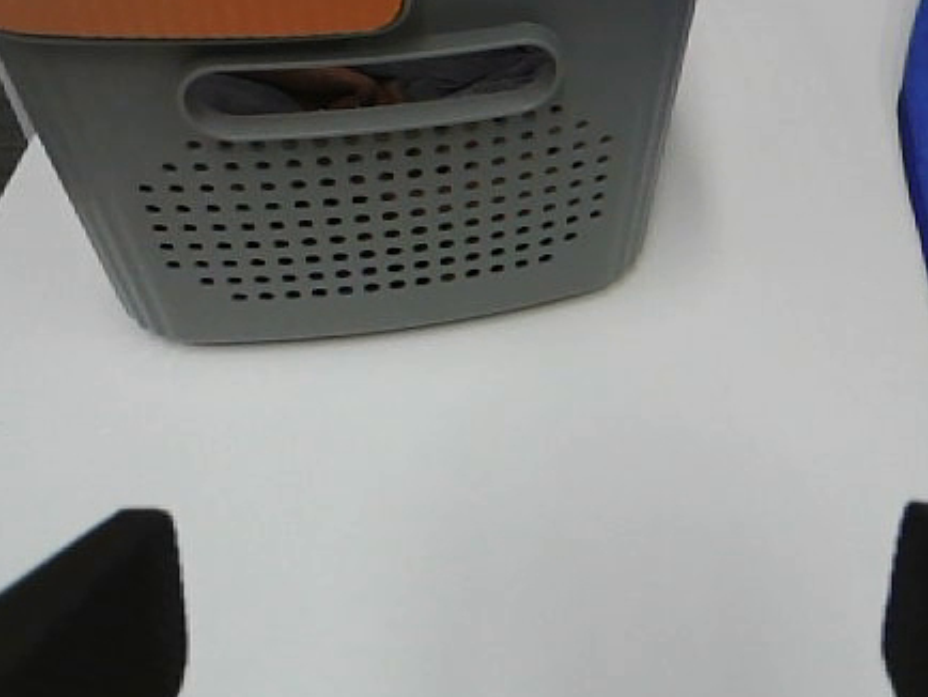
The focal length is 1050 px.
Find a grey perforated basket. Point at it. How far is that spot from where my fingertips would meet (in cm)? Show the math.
Where the fingertips would meet: at (533, 581), depth ≈ 12.1 cm
Grey perforated basket: at (308, 223), depth ≈ 38.8 cm
Forward = object depth − fingertip depth = 38.8 − 12.1 = 26.7 cm
Right of the fingertips ≈ -8.3 cm
Down from the fingertips ≈ -6.1 cm
Distance = √(forward² + right² + down²) = √(26.7² + (-8.3)² + (-6.1)²) = 28.6 cm
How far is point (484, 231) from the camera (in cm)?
41.1
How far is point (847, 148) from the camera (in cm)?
53.7
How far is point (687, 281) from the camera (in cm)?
47.8
